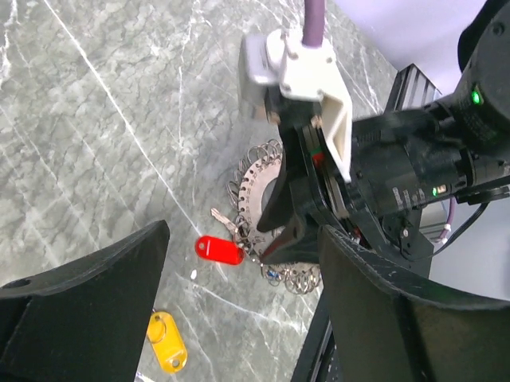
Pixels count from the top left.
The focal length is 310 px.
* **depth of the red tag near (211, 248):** 28.6cm.
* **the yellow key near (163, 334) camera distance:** 24.1cm.
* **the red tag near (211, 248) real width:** 2.0cm.
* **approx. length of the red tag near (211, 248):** 4.7cm.
